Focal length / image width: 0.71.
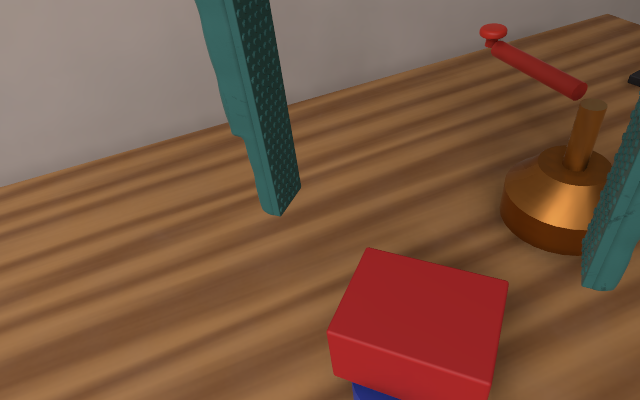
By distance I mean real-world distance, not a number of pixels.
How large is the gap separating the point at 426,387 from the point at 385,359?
1.09 inches

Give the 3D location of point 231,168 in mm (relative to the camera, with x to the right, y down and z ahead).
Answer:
(-108, -39, 560)

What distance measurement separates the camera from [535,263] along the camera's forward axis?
0.40 metres

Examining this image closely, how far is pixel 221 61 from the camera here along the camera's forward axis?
0.17 metres

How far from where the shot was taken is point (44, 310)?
422 millimetres

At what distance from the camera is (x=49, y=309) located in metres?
0.42

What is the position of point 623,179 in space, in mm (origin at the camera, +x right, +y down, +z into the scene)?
(94, -6, 141)

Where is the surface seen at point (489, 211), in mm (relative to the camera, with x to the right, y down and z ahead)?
(169, 11, 457)

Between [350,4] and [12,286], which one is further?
[350,4]

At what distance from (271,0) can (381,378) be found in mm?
675

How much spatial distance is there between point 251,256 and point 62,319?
0.579 ft

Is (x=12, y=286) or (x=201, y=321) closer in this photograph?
(x=201, y=321)

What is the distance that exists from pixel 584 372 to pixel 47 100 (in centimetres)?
79.5

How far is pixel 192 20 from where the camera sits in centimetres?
74.0

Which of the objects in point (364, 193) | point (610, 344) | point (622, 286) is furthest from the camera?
point (364, 193)

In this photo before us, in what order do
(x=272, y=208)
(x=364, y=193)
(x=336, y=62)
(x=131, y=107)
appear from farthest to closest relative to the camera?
(x=336, y=62)
(x=131, y=107)
(x=364, y=193)
(x=272, y=208)

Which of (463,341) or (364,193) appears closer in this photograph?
(463,341)

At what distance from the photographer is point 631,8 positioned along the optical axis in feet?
3.53

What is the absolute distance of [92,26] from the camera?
0.69 meters

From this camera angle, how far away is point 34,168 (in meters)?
0.79

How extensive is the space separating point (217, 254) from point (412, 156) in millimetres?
251

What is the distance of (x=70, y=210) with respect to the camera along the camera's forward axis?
53.1cm

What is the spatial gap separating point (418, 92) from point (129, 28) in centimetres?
45.6
